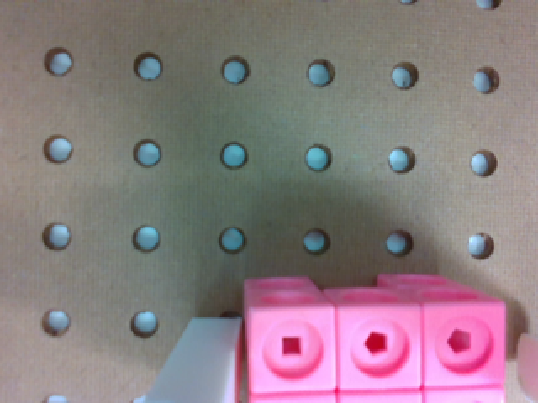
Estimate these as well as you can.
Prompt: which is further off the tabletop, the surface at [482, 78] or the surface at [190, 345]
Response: the surface at [190, 345]

